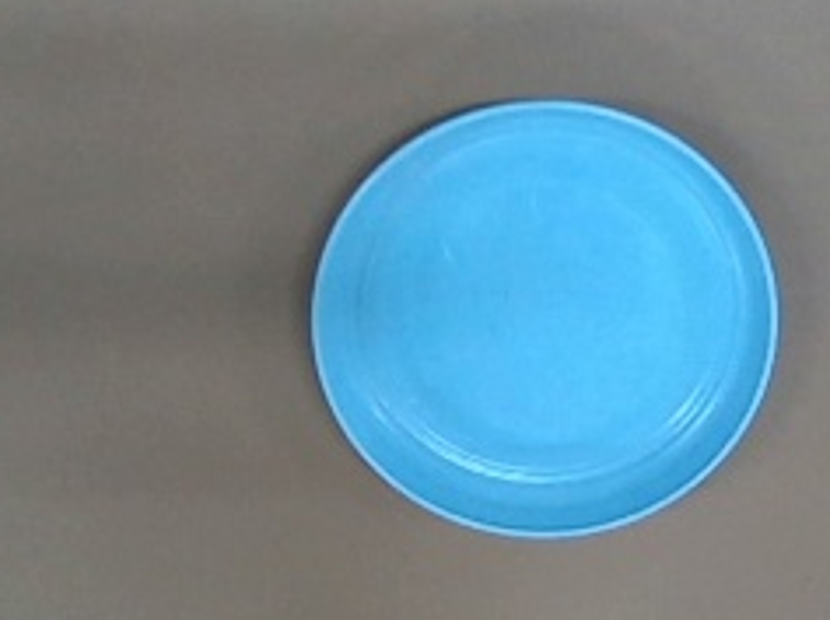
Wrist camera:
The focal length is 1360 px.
Width of the blue plate greater than 11 cm?
=> yes
Give me the range from the camera to the blue plate.
=> around 59.8 cm
